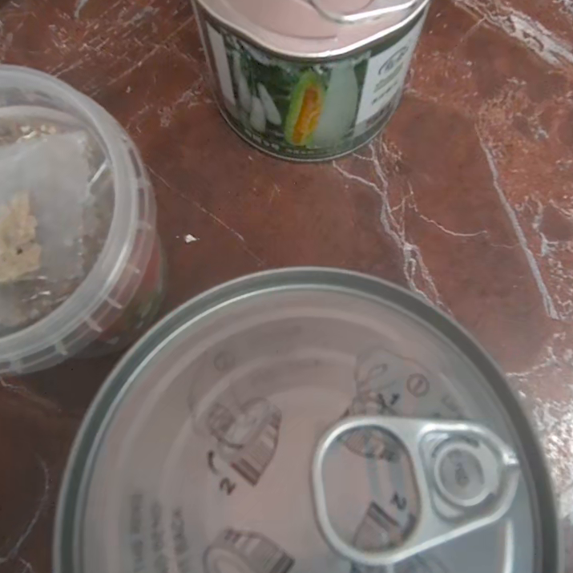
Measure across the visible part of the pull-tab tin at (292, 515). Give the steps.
Actual size: about 7.5 cm
Opposite edges: (56, 515), (554, 515)
Size in pixels = 554 - 56 = 498 px
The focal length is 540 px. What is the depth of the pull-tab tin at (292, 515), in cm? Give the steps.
Depth = focal length * actual size / size in pixels = 540 * 7.5 / 498 = 8.1 cm
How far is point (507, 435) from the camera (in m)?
0.088
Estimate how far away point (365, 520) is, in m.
0.083
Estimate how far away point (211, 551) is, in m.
0.080
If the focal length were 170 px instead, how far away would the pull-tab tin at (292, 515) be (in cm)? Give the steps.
Depth = focal length * actual size / size in pixels = 170 * 7.5 / 498 = 2.6 cm
